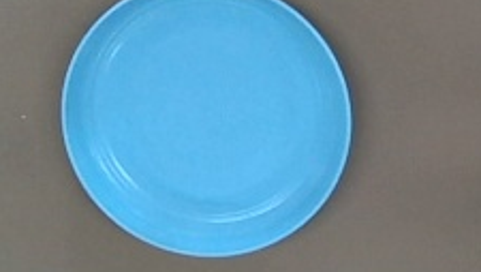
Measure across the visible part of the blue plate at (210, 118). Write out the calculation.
Actual size ≈ 20.3 cm
Edges: (60, 116), (353, 116)
Size in the image = 353 - 60 = 293 px
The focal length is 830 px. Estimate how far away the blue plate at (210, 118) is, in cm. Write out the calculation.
Depth = focal length * actual size / size in the image = 830 * 20.3 / 293 = 57.5 cm
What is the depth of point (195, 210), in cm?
59.5
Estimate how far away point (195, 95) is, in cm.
58.0
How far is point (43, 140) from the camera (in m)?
0.596
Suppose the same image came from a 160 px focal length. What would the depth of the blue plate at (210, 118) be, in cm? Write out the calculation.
Depth = focal length * actual size / size in the image = 160 * 20.3 / 293 = 11.1 cm
